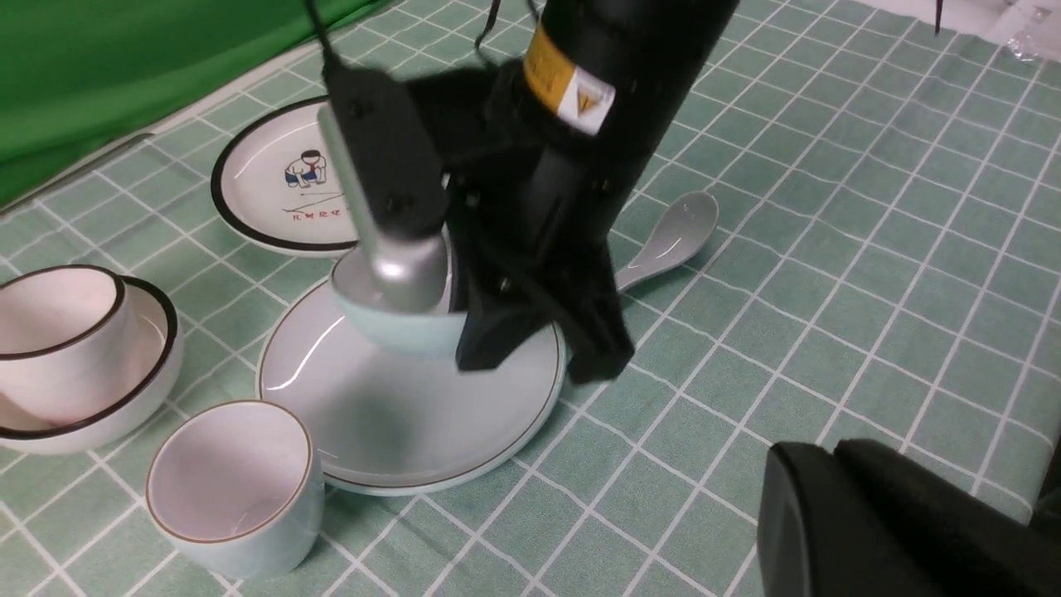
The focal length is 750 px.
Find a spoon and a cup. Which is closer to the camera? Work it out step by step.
Spoon: at (686, 222), depth ≈ 52.0 cm
Cup: at (234, 494), depth ≈ 38.4 cm
Depths: 38.4 < 52.0
Closer to the camera: cup
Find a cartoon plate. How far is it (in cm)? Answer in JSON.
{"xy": [274, 185], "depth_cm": 57.2}
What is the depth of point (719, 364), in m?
0.464
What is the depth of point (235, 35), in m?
0.671
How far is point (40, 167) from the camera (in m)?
0.579
